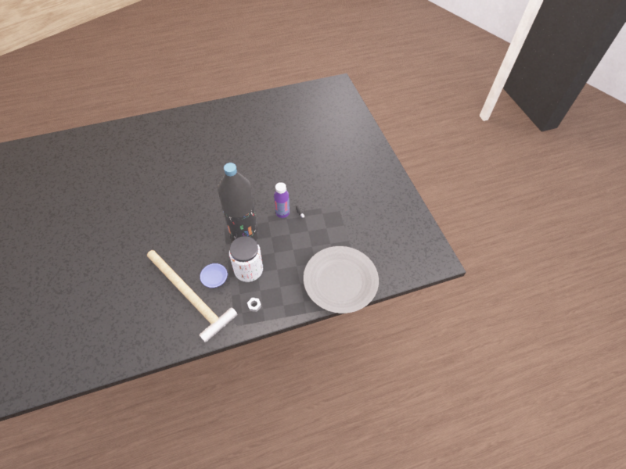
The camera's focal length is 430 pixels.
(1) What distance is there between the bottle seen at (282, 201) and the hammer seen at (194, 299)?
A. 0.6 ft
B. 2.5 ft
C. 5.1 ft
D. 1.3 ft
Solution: D.
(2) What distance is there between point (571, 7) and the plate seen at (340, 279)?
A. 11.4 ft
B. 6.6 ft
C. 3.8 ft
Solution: B.
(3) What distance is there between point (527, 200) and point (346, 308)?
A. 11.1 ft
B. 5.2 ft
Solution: B.
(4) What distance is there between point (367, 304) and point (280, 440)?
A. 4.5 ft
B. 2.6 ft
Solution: B.
